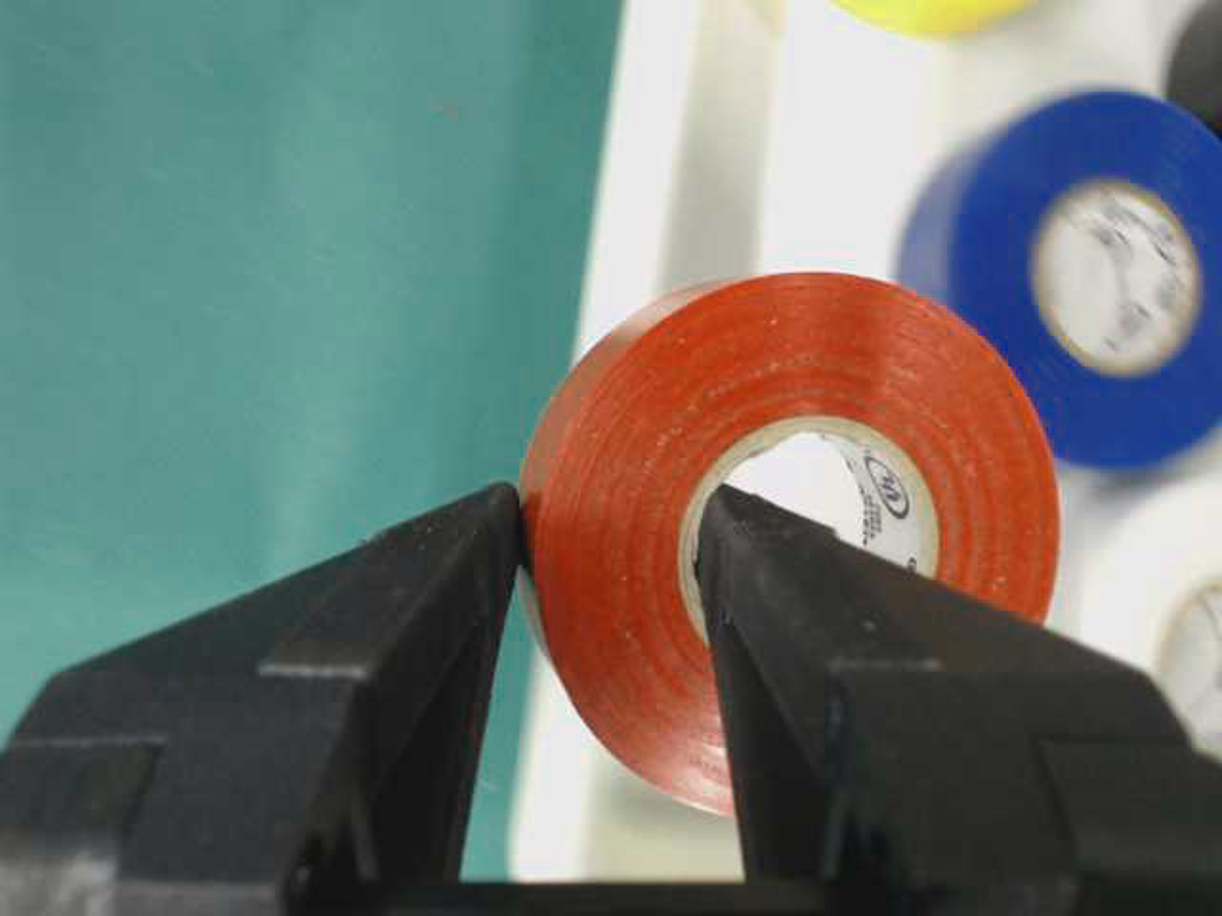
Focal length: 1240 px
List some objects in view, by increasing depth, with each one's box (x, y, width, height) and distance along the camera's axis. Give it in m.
- blue tape roll: [897, 92, 325, 377], 0.236 m
- white tape roll: [1067, 471, 155, 285], 0.237 m
- black tape roll: [1165, 0, 57, 135], 0.255 m

